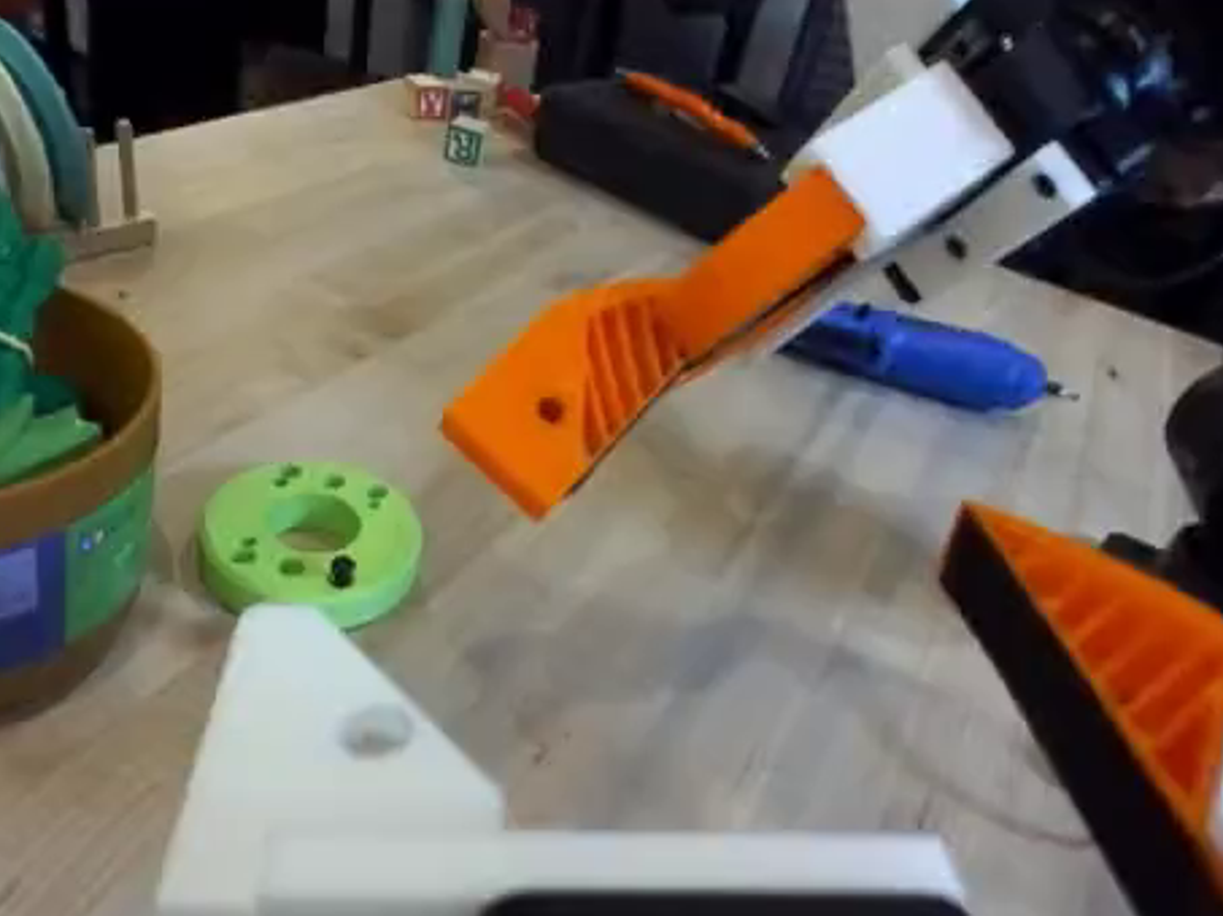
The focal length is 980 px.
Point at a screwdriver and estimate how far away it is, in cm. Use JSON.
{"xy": [954, 366], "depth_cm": 60.4}
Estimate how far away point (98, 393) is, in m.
0.360
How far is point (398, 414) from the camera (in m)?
0.506
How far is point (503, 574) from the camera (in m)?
0.423
